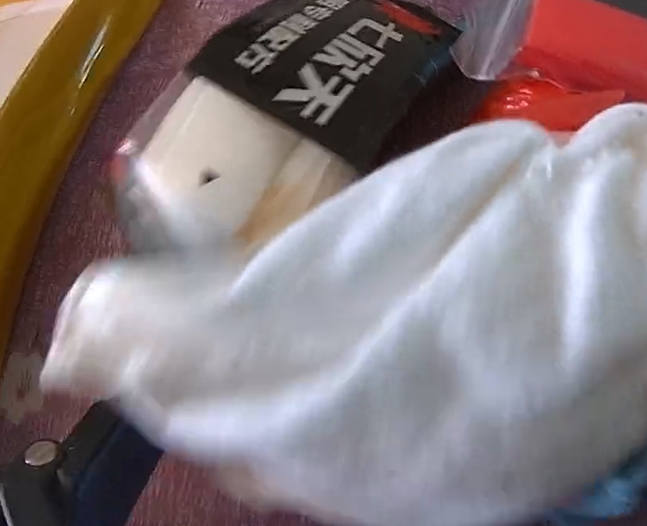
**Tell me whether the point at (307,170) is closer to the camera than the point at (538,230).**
No

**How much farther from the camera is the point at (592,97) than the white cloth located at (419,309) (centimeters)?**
My estimate is 3.3 cm.

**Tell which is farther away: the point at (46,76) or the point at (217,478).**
It would be the point at (46,76).

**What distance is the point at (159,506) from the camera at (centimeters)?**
It's about 10.6 cm away.

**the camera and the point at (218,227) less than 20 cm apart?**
Yes

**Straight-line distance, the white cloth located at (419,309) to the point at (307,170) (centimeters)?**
Roughly 4.7 cm.

